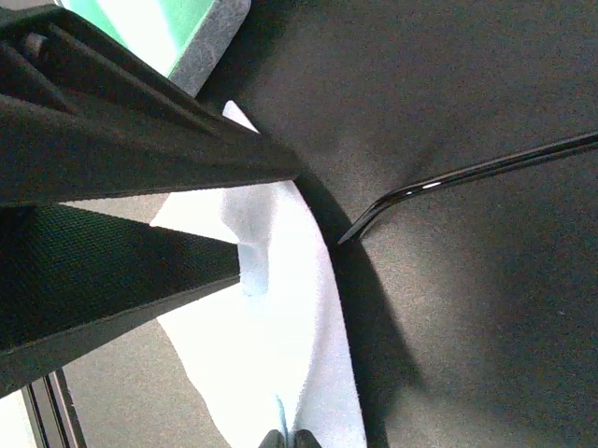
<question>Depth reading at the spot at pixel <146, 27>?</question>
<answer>17 cm</answer>
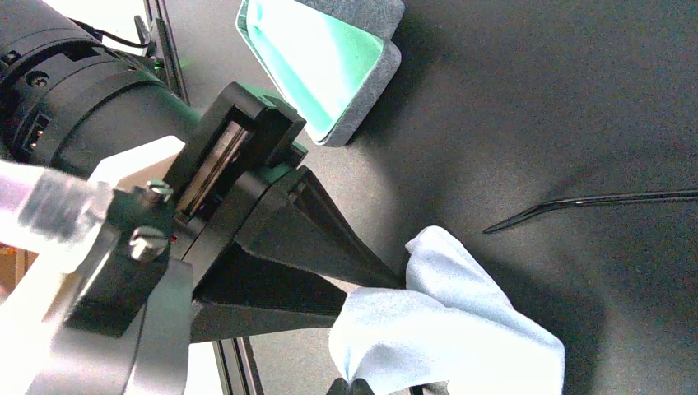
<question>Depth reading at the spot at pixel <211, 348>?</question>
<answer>33 cm</answer>
